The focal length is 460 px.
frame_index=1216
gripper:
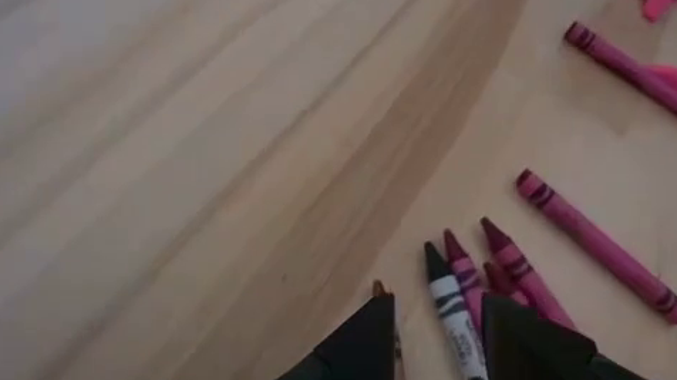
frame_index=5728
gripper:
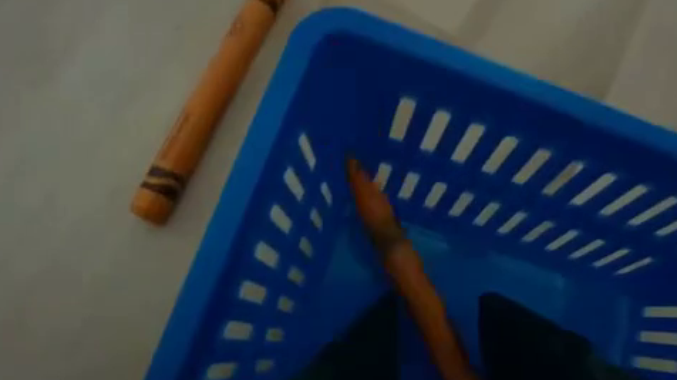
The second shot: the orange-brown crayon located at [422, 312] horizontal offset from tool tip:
Left 0.6 cm.
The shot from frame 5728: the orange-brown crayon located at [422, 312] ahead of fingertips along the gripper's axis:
0.5 cm.
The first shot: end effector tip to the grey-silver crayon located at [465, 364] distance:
4.0 cm.
